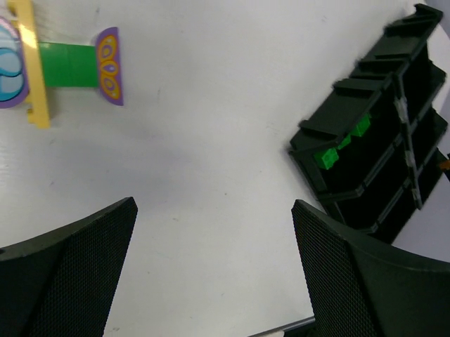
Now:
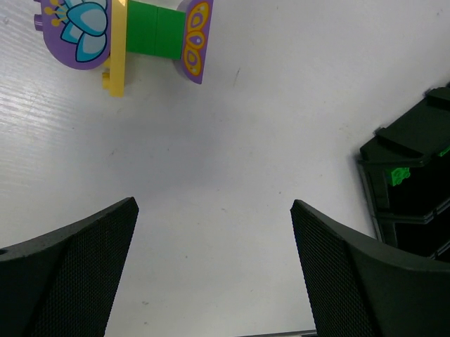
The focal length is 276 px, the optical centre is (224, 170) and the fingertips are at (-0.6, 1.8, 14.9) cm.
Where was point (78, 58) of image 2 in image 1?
out of view
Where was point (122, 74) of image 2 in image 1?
[44, 107]
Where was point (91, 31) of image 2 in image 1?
[7, 73]
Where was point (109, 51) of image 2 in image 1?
[28, 88]
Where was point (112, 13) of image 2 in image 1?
[25, 55]
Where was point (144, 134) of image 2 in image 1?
[81, 160]
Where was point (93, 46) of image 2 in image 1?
[11, 86]
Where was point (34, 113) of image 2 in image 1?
out of view
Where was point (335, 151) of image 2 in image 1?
[267, 147]
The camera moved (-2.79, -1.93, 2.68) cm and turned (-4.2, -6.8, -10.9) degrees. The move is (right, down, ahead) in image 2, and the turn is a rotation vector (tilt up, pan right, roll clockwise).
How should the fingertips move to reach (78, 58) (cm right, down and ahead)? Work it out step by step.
Same point in image 1: out of view, so can't triangulate
Depth ≈ 18.0 cm
Right of the camera = (x − centre x) × depth ÷ focal length = (78 − 224) × 18.0 ÷ 276 = -9.5 cm
Down from the camera = (y − centre y) × depth ÷ focal length = (58 − 170) × 18.0 ÷ 276 = -7.3 cm
Offset = (right, down, depth) − fingertips = (-9.5, -7.3, 18.0) − (-0.6, 1.8, 14.9) = (-8.9, -9.1, 3.1) cm
Is that point where the fingertips would close? no
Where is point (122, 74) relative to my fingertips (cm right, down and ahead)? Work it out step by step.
Same point in image 1: (44, 107)
Lens distortion: small
With the camera's turn undone = (44, 107) rotated by (4.2, 6.8, 10.9) degrees = (100, 61)
Parallax in x = 100 − 122 = -22 px
Pixels from centre = 100 − 224 = -124 px
Depth = (focal length × move right − pixels from centre × move ahead) ÷ parallax = (276 × (-2.79) − (-124) × 2.68) ÷ (-22) = (-770.04 − (-332.32)) ÷ (-22) = -437.72 ÷ (-22) = 19.9 cm
Right of the camera = (x − centre x) × depth ÷ focal length = (122 − 224) × 19.9 ÷ 276 = -7.4 cm
Down from the camera = (y − centre y) × depth ÷ focal length = (74 − 170) × 19.9 ÷ 276 = -6.9 cm
Offset = (right, down, depth) − fingertips = (-7.4, -6.9, 19.9) − (-0.6, 1.8, 14.9) = (-6.8, -8.7, 5.0) cm
Is that point where the fingertips would close? no
